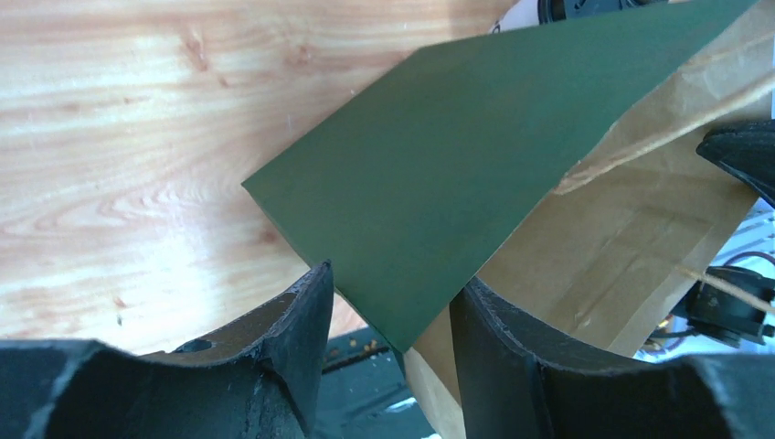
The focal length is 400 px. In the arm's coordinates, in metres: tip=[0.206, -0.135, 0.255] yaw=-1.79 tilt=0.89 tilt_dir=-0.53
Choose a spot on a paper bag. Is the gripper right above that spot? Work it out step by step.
Paper bag: at (582, 267)
Spot straight below the gripper: (390, 269)
Offset right in the image ≈ 0.130 m
Offset up in the image ≈ -0.011 m
Image right, in the arm's axes = (cos(yaw), sin(yaw)) = (cos(-1.79), sin(-1.79)) = (-0.217, -0.976)
Image up, in the arm's axes = (-sin(yaw), cos(yaw)) = (0.976, -0.217)
Move = offset right × image right + offset up × image up = 0.130 × (-0.217, -0.976) + (-0.011) × (0.976, -0.217) = (-0.039, -0.124) m
Target = tip + move = (0.206, -0.135) + (-0.039, -0.124) = (0.167, -0.259) m
Distance to move = √((-0.039)² + (-0.124)²) = 0.130 m
Lined up (within 0.02 m)? 0.130 ≥ 0.02, so no
